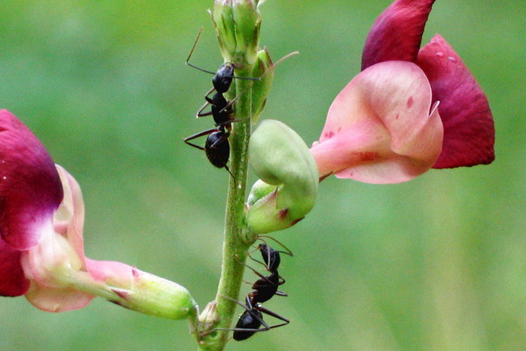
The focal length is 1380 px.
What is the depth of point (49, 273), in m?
0.107
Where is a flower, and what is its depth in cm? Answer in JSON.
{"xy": [30, 231], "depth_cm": 10.6}
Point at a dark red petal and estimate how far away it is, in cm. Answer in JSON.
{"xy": [14, 176], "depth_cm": 10.3}
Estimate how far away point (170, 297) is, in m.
0.107
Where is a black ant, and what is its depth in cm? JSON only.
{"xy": [217, 113], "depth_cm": 10.3}
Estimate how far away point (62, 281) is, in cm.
10.7
